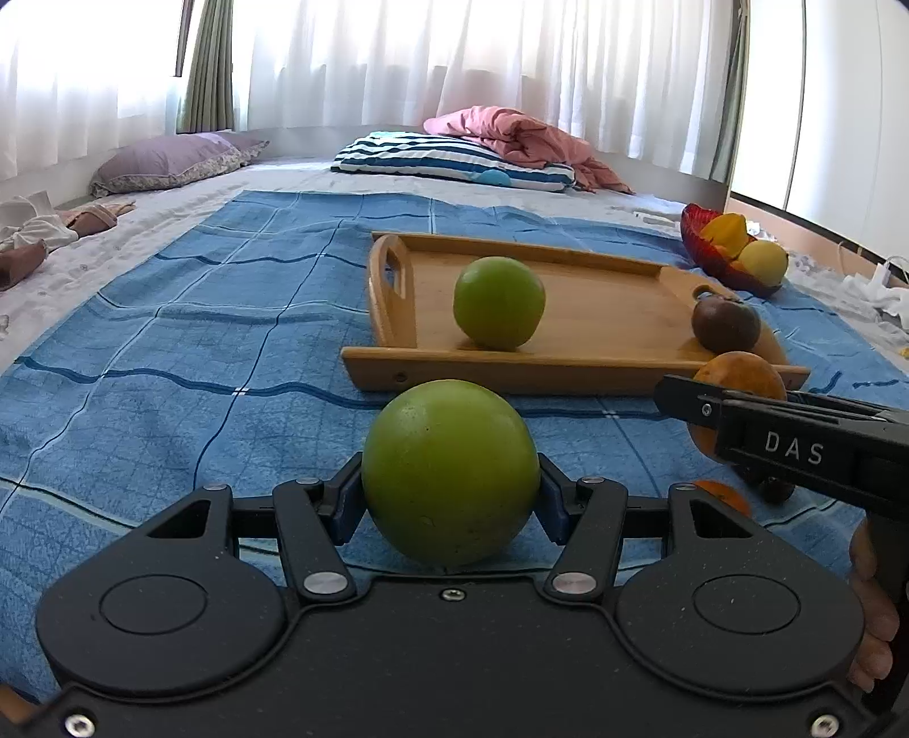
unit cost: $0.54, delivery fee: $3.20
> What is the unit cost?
The unit cost is $0.54.
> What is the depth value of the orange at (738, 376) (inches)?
That's 6 in.
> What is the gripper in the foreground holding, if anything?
A round green fruit
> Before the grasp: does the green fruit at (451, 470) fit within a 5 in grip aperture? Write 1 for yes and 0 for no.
1
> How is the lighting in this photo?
Bright daylight comes through the white curtains at the back, leaving the windows very bright.
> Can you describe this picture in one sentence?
A black gripper holds a round green fruit over a bed with a blue checked cloth, a wooden tray and other fruit on it, while a second gripper reaches in from the right.
